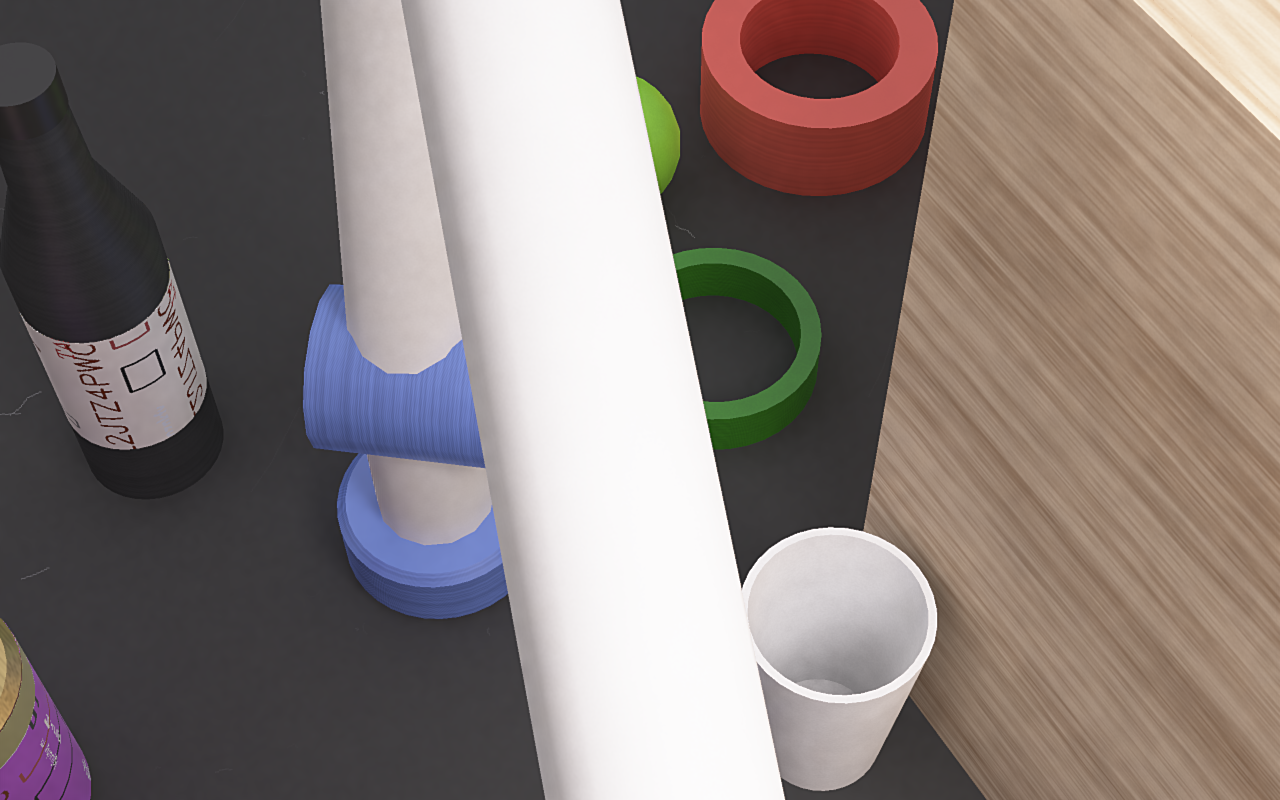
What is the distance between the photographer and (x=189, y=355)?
0.80 metres

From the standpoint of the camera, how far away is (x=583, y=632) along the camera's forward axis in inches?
15.21

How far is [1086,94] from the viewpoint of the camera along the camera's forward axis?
0.49 metres

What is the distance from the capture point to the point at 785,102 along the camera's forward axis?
90.7 centimetres

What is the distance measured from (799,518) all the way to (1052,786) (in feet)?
0.59

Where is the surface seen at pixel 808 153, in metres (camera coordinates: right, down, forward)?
(0.079, -0.115, 0.912)

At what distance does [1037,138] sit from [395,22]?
0.21m

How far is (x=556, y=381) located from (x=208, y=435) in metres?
0.47

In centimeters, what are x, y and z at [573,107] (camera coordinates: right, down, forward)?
(-1.4, -6.1, 40.8)

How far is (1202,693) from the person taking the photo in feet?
1.87

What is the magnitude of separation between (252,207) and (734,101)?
23.6 cm

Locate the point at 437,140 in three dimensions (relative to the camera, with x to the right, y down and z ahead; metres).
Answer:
(-0.043, -0.056, 0.419)

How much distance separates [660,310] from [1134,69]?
14.0 cm

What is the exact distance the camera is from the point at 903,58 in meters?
0.92

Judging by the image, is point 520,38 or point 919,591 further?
point 919,591

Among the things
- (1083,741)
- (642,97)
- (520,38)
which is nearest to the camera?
(520,38)

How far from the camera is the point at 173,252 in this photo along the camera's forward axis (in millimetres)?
921

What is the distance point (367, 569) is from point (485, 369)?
1.314 ft

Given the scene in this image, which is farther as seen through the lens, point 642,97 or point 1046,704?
point 642,97

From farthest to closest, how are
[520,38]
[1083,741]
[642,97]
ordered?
[642,97] → [1083,741] → [520,38]

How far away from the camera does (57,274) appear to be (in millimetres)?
722

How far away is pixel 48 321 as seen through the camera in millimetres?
740
